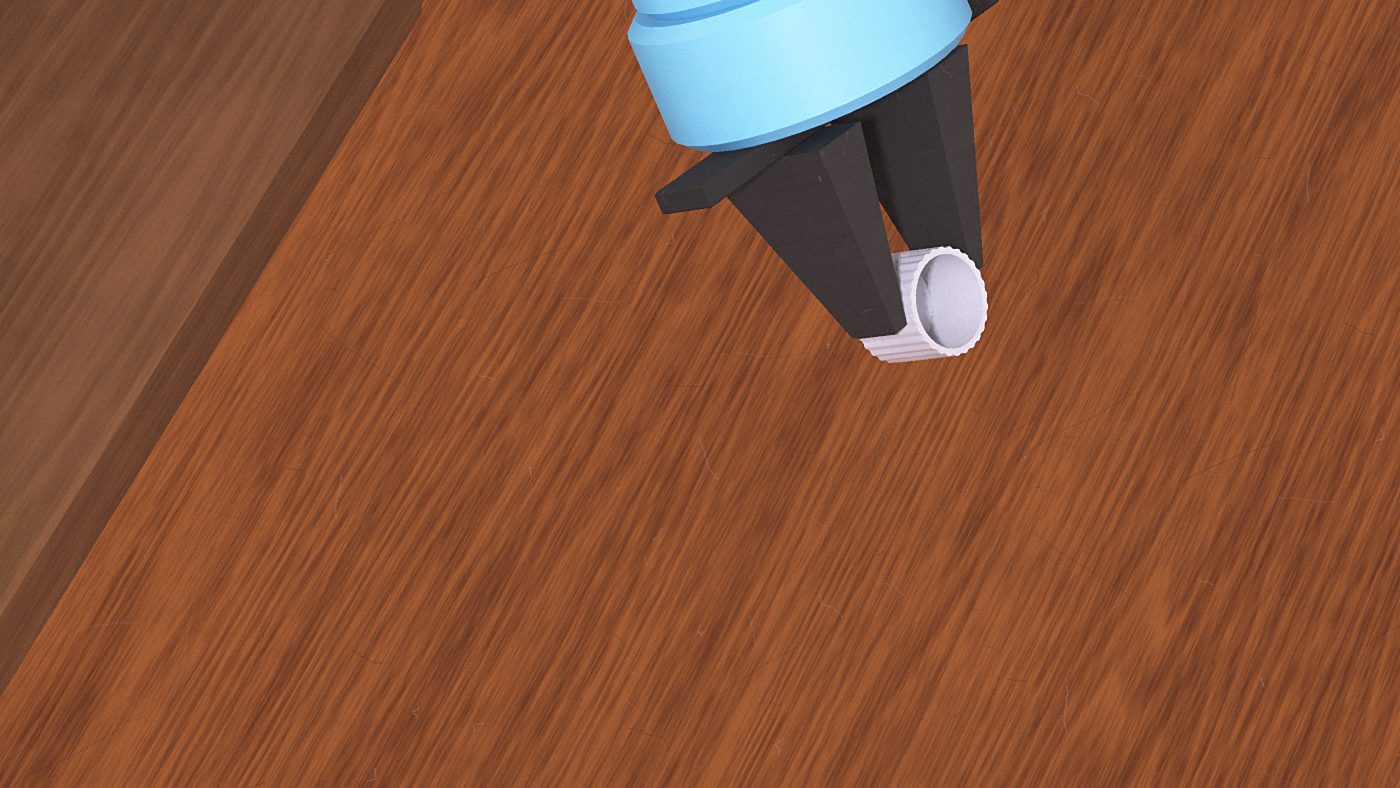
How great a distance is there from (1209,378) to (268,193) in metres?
1.11

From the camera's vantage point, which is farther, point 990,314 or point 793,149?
point 990,314

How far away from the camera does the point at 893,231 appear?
2785 millimetres

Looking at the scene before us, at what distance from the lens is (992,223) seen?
2788 millimetres

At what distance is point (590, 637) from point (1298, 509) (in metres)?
0.32

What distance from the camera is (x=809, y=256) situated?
1.49m

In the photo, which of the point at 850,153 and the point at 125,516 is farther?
the point at 125,516

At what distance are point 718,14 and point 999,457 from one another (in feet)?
4.08

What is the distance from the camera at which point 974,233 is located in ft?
4.97

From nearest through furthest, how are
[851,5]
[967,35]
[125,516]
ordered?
[851,5] < [125,516] < [967,35]

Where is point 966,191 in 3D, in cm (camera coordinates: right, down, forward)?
(6.7, -5.1, 150.9)

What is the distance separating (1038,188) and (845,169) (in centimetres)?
133.7

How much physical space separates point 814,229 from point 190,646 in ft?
3.84

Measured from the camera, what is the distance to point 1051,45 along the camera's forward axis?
2868 mm

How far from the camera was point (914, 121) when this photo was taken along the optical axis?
4.930ft

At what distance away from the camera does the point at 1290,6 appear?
9.465ft

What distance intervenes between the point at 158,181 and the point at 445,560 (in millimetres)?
992

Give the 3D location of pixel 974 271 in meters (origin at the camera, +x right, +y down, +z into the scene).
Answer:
(0.069, -0.031, 1.512)

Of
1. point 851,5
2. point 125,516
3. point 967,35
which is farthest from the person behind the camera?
point 967,35

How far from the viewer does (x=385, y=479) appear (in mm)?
2683

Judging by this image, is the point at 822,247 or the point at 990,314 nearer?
the point at 822,247

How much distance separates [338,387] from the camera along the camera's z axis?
8.930 ft

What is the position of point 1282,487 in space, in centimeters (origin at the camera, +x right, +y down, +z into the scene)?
(25.8, 4.1, 267.5)
